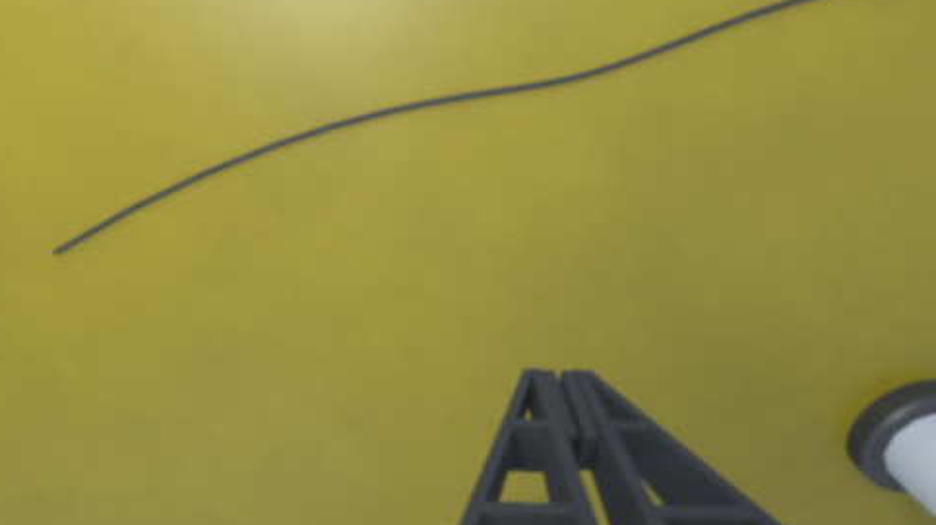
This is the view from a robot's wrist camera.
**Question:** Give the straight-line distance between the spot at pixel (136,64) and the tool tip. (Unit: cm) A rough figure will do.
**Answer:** Around 31 centimetres.

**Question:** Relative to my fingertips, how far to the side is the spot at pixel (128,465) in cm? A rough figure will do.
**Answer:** 27 centimetres to the left.

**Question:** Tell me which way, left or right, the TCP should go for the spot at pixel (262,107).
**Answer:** Left.

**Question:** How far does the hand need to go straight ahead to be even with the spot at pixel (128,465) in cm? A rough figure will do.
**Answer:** Around 25 centimetres.

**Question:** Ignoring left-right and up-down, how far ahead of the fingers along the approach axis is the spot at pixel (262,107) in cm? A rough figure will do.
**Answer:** Around 24 centimetres.

